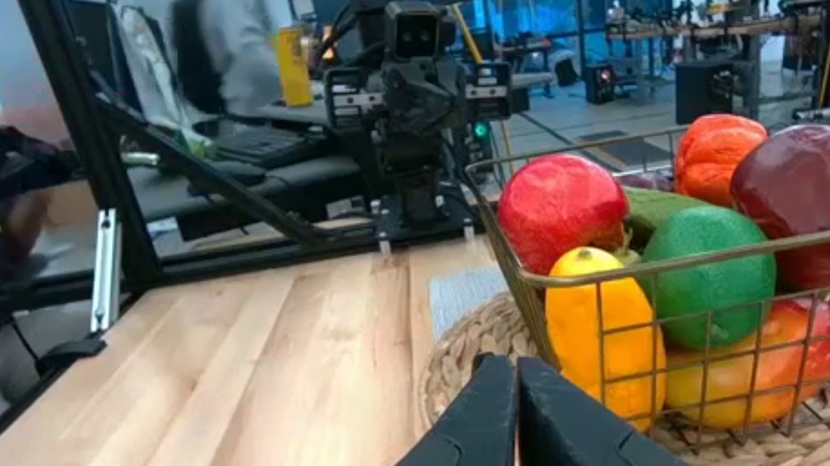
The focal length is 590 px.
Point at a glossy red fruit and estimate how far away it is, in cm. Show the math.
Position in the image: (562, 211)
Endpoints: (503, 229), (621, 188)
Span in the image = sqrt((621 - 503)**2 + (229 - 188)**2) = 125 px
Real span ~ 7.5 cm
Distance from the camera = focal length * real span / span in the image = 590 * 7.5 / 125 = 35.4 cm
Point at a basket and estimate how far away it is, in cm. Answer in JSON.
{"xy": [803, 390], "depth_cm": 31.5}
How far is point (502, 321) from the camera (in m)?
0.493
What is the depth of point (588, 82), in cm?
519.0
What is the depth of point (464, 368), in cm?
43.5
